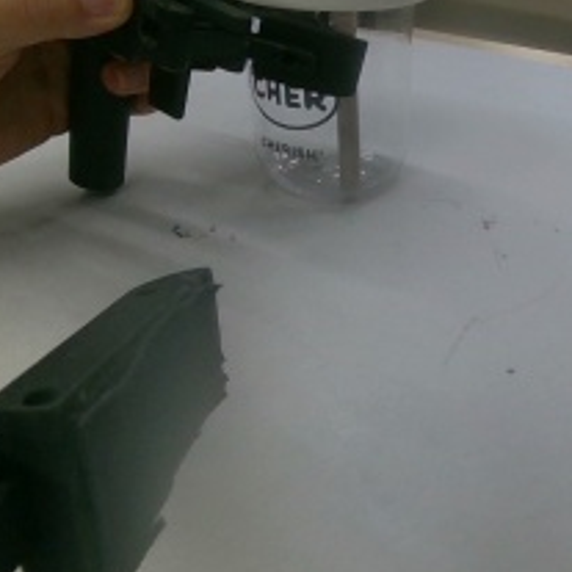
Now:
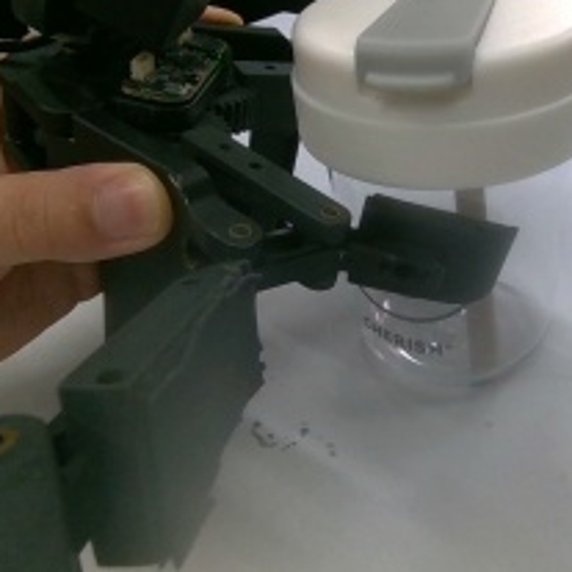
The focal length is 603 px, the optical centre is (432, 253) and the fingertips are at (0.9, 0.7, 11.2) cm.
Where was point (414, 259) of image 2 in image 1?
[295, 49]
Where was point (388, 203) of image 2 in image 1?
[278, 14]
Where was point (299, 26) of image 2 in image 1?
out of view
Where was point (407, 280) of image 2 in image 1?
[290, 66]
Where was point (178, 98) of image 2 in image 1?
out of view
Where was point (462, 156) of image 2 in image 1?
out of view
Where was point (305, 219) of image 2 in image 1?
[222, 15]
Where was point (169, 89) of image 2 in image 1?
out of view
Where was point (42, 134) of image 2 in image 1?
out of view
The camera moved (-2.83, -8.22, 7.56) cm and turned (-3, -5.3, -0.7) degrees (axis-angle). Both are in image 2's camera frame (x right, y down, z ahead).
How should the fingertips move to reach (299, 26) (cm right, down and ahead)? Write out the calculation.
In image 1: out of view, so can't triangulate
Depth: about 14.7 cm
Right of the camera = (x - centre x) * depth / focal length = (299 - 432) * 14.7 / 603 = -3.2 cm
Down from the camera = (y - centre y) * depth / focal length = (26 - 253) * 14.7 / 603 = -5.5 cm
From the fingertips = (right, down, depth) - fingertips = (-3.2, -5.5, 14.7) - (0.9, 0.7, 11.2) = (-4.1, -6.2, 3.5) cm
Between the fingers? no
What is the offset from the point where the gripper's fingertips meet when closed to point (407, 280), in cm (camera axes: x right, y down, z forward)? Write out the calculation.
In image 1: (290, 66)
Lens distortion: small
With the camera's turn undone = (290, 66) rotated by (3, 5.3, 0.7) degrees = (348, 33)
Disparity in y = 33 - 280 = -247 px
Pixels from centre = 33 - 253 = -220 px
Depth = (focal length * move down - pixels from centre * move ahead) / disparity = (603 * (-8.22) - (-220) * 7.56) / (-247) = (-4956.66 - (-1663.2)) / (-247) = -3293.46 / (-247) = 13.3 cm
Right of the camera = (x - centre x) * depth / focal length = (407 - 432) * 13.3 / 603 = -0.6 cm
Down from the camera = (y - centre y) * depth / focal length = (280 - 253) * 13.3 / 603 = 0.6 cm
From the fingertips = (right, down, depth) - fingertips = (-0.6, 0.6, 13.3) - (0.9, 0.7, 11.2) = (-1.5, -0.1, 2.1) cm
Between the fingers? no
